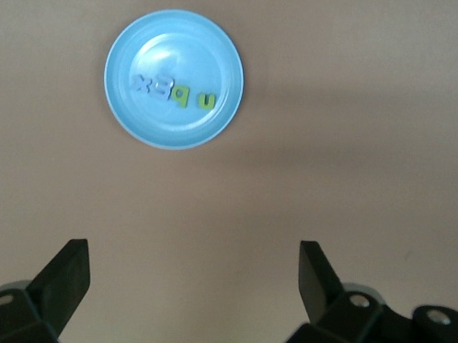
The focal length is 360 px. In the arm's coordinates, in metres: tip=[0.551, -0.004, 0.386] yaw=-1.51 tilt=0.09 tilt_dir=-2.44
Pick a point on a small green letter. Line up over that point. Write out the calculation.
Small green letter: pixel (179, 94)
Where the gripper would land: (195, 126)
Gap right in the picture ≈ -0.022 m
Gap up in the picture ≈ 0.049 m
Picture right, in the arm's axes = (cos(yaw), sin(yaw)) = (cos(-1.51), sin(-1.51)) = (0.061, -0.998)
Picture up, in the arm's axes = (-sin(yaw), cos(yaw)) = (0.998, 0.061)
Move = gap right × picture right + gap up × picture up = -0.022 × (0.061, -0.998) + 0.049 × (0.998, 0.061) = (0.048, 0.025) m
New position = tip + move = (0.551, -0.004) + (0.048, 0.025) = (0.599, 0.021) m
Length of the move = √(0.048² + 0.025²) = 0.054 m
Already lined up (within 0.02 m)? 0.054 ≥ 0.02, so no
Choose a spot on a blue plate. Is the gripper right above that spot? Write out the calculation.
Blue plate: pixel (173, 67)
Where the gripper would land: (195, 126)
Gap right in the picture ≈ -0.031 m
Gap up in the picture ≈ 0.090 m
Picture right, in the arm's axes = (cos(yaw), sin(yaw)) = (cos(-1.51), sin(-1.51)) = (0.061, -0.998)
Picture up, in the arm's axes = (-sin(yaw), cos(yaw)) = (0.998, 0.061)
Move = gap right × picture right + gap up × picture up = -0.031 × (0.061, -0.998) + 0.090 × (0.998, 0.061) = (0.088, 0.036) m
New position = tip + move = (0.551, -0.004) + (0.088, 0.036) = (0.639, 0.032) m
Length of the move = √(0.088² + 0.036²) = 0.095 m
Lined up (within 0.02 m)? 0.095 ≥ 0.02, so no
